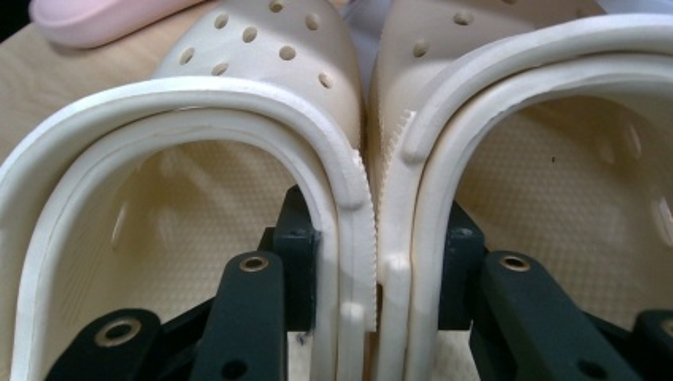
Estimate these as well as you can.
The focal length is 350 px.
The vector from the surface at (45,81) to the pink slide at (103,19) has a length of 0.076 m.
The vector from the surface at (481,86) to the surface at (354,173) has a length of 0.032 m.
The vector from the surface at (238,34) to the surface at (215,216) has a length of 0.099 m.
The vector from the surface at (334,286) to the surface at (364,311) has a length of 0.009 m.
As far as I can tell, the pink slide at (103,19) is 0.312 m from the camera.
The image puts the surface at (364,311) at a depth of 0.080 m.
The image puts the surface at (238,34) at a depth of 0.115 m.
Relative to the camera, the surface at (354,173) sits at a depth of 0.077 m.
